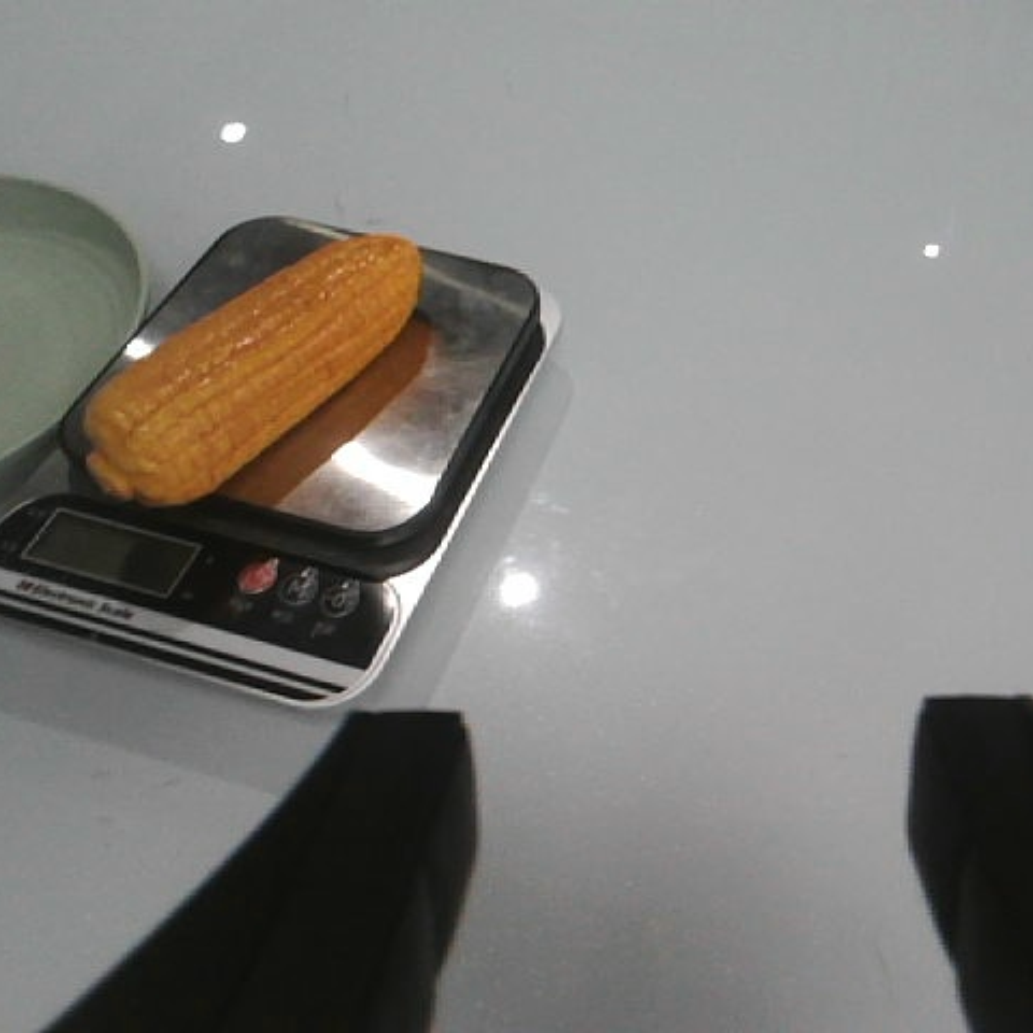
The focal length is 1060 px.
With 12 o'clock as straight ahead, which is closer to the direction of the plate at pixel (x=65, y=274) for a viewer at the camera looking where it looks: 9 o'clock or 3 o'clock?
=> 9 o'clock
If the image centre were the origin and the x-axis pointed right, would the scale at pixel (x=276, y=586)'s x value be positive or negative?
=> negative
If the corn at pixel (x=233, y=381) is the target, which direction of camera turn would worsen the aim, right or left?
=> right
